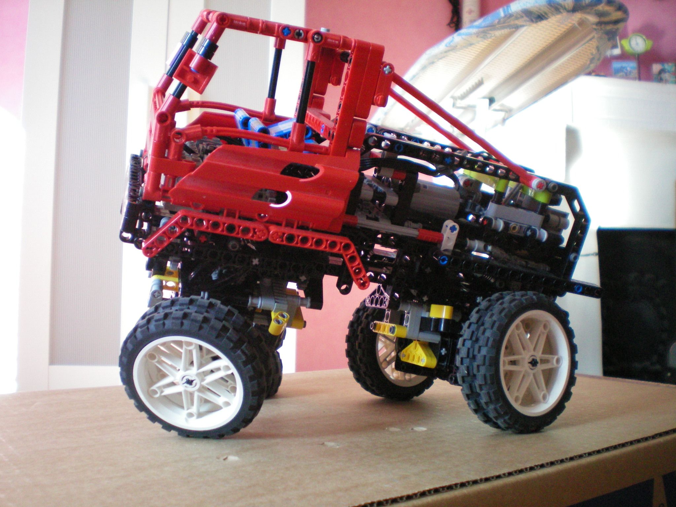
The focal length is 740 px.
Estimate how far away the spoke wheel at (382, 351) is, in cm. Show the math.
Opposite edges: (356, 309), (418, 395)
True size ~ 7.8 cm
Size in pixels = sqrt((418 - 356)**2 + (395 - 309)**2) = 106 px
Distance = focal length * true size / size in pixels = 740 * 7.8 / 106 = 54.5 cm
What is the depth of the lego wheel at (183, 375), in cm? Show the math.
Opposite edges: (119, 366), (265, 366)
True size ~ 8.0 cm
Size in pixels = 265 - 119 = 146 px
Distance = focal length * true size / size in pixels = 740 * 8.0 / 146 = 40.5 cm
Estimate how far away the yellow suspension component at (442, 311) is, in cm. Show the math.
Opposite edges: (429, 310), (453, 312)
True size ~ 1.5 cm
Size in pixels = sqrt((453 - 429)**2 + (312 - 310)**2) = 24 px
Distance = focal length * true size / size in pixels = 740 * 1.5 / 24 = 46.2 cm
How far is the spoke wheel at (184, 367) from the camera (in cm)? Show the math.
Opposite edges: (119, 367), (265, 367)
True size ~ 8.0 cm
Size in pixels = 265 - 119 = 146 px
Distance = focal length * true size / size in pixels = 740 * 8.0 / 146 = 40.5 cm
